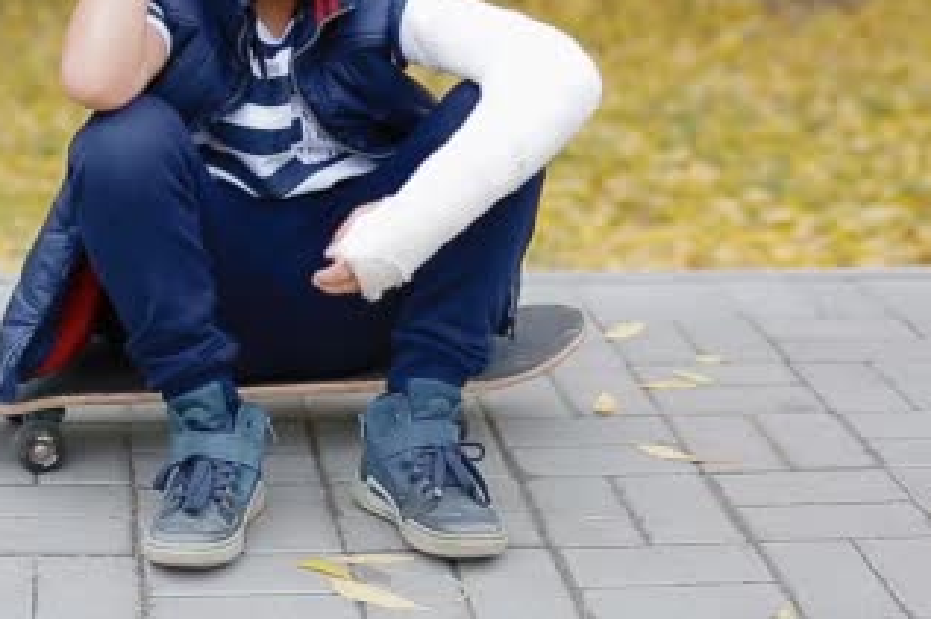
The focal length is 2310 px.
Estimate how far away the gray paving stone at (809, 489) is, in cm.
438.7
